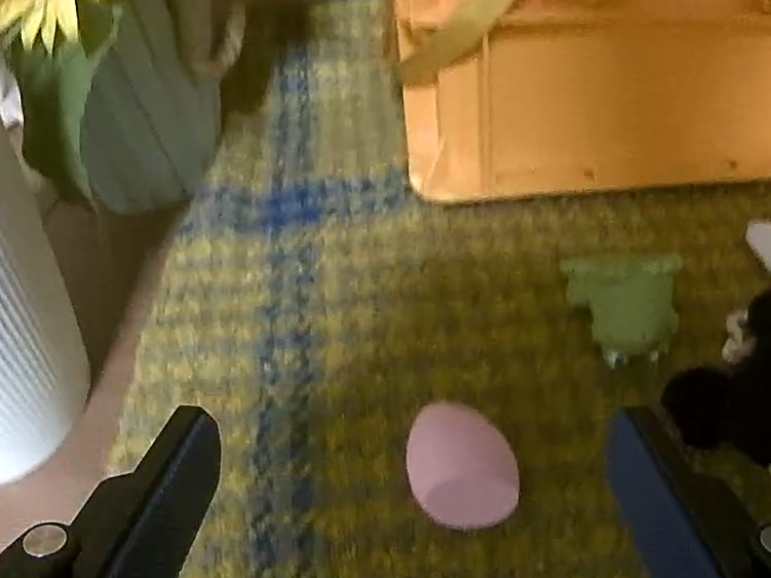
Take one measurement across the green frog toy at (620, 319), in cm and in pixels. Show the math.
True span ≈ 4.8 cm
Edge pixels: (620, 254), (620, 365)
Span in pixels = 365 - 254 = 111 px
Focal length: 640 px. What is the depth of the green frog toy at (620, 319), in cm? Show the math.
Distance = focal length · true span / span in pixels = 640 · 4.8 / 111 = 27.7 cm
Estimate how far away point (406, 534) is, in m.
0.215
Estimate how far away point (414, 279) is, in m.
0.311
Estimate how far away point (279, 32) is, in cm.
45.9
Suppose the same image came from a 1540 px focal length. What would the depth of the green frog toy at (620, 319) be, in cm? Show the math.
Distance = focal length · true span / span in pixels = 1540 · 4.8 / 111 = 66.6 cm
